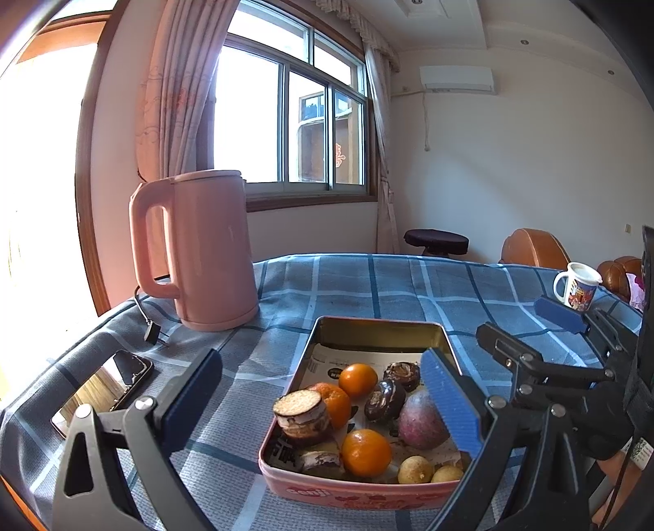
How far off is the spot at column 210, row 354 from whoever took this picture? ~10.6 cm
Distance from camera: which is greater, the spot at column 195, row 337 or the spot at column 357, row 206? The spot at column 357, row 206
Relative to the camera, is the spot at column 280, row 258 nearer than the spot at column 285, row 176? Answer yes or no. Yes
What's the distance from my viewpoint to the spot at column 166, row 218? ~29.1 cm
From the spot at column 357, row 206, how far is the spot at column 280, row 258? ~177.8 cm
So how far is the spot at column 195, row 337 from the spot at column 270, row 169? ~133.0 cm
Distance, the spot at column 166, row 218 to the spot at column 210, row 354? ~27.2 cm
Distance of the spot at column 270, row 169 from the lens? ~140.9 cm
